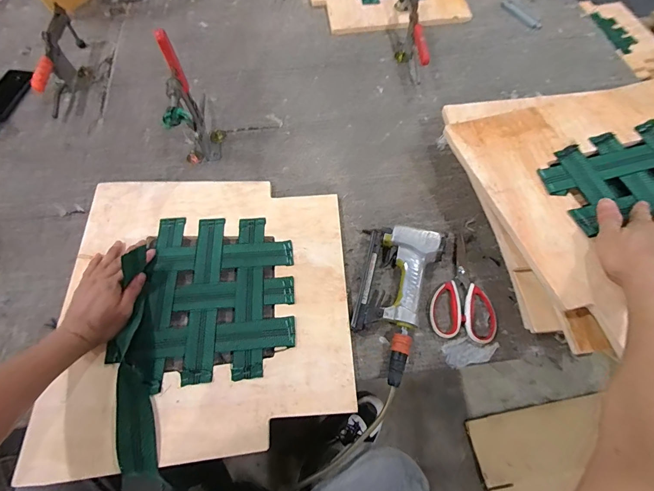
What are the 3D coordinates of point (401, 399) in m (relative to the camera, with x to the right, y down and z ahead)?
(0.207, 0.427, 0.947)

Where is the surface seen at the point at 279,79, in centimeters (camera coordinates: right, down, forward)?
(-11.7, -41.0, 81.2)

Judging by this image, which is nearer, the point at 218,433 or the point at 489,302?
the point at 218,433

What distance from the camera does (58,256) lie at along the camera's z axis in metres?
0.609

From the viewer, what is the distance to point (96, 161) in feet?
2.303

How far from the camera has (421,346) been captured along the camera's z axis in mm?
536

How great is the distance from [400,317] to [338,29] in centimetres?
75.3

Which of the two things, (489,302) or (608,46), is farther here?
(608,46)

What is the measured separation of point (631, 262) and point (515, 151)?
0.236 m

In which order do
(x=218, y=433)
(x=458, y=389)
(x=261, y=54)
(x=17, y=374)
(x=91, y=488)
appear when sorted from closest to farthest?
(x=17, y=374) < (x=218, y=433) < (x=91, y=488) < (x=261, y=54) < (x=458, y=389)

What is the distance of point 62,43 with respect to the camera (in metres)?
0.826

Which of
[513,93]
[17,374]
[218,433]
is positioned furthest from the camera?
[513,93]

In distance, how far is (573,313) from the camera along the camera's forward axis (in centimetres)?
48.8

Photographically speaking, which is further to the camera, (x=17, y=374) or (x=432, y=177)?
(x=432, y=177)

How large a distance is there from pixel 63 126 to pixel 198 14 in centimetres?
48.6

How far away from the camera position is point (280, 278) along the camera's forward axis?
1.877 feet

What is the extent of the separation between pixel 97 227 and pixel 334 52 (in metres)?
0.673

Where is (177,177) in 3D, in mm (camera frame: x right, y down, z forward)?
(-305, -140, 676)

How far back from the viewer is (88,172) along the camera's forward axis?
0.683 metres

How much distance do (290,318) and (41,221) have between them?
522 mm

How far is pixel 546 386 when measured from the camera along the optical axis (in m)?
1.017

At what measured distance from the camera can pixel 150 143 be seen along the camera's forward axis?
0.720 meters

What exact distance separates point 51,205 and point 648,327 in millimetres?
937
